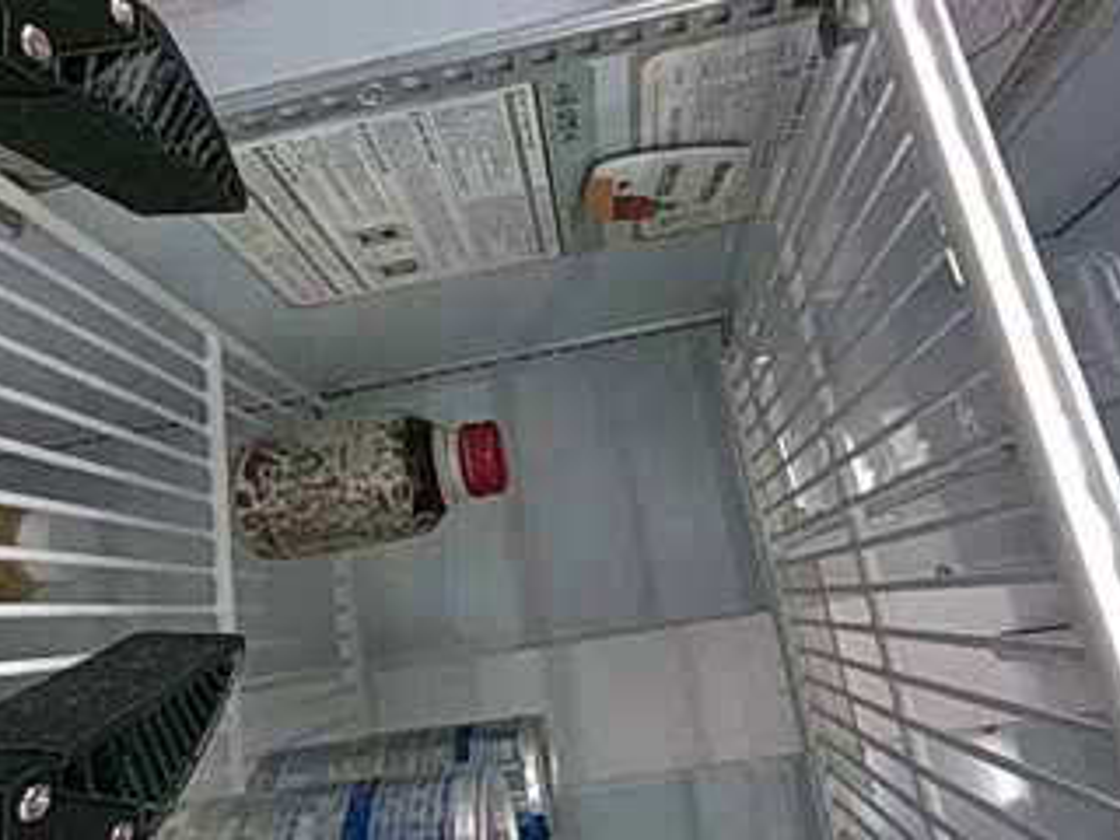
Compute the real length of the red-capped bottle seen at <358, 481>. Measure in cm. 12.9 centimetres
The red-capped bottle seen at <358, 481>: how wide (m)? 0.057 metres
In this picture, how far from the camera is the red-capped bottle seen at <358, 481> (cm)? 35.4 centimetres
